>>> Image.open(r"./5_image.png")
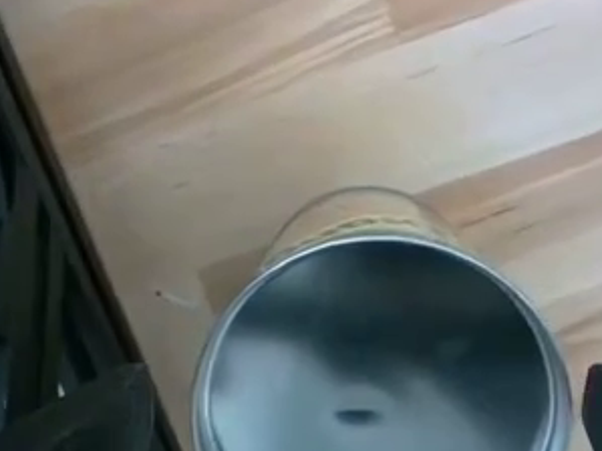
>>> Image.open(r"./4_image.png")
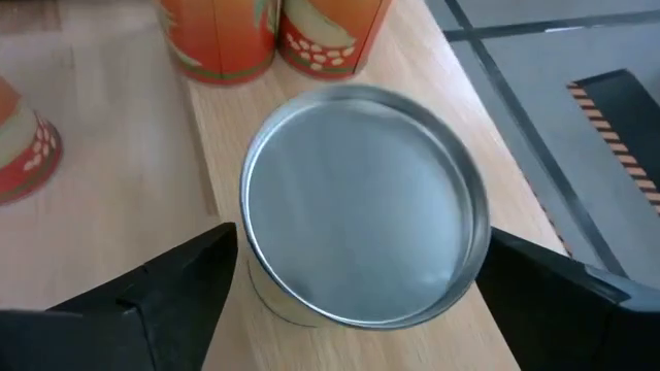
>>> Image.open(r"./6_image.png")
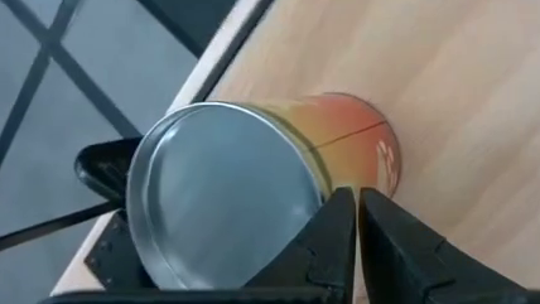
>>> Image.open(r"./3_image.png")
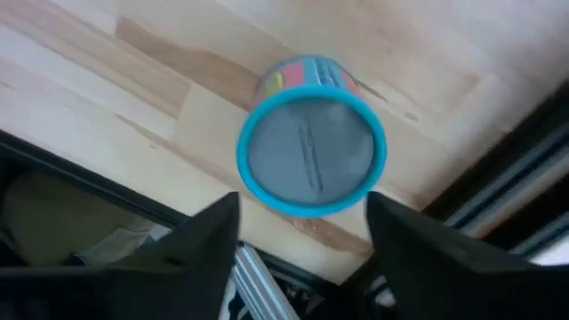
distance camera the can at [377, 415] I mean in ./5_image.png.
11.7 cm
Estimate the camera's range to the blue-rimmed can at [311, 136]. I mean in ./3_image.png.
13.1 cm
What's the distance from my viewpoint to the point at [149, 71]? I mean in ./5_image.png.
20.7 cm
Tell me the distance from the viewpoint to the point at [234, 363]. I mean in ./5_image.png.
11.5 cm
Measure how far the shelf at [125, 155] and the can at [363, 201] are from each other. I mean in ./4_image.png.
18.7 cm
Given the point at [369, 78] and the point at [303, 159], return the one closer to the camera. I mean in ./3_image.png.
The point at [303, 159]
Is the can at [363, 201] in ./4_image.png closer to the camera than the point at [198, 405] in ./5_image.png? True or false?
True
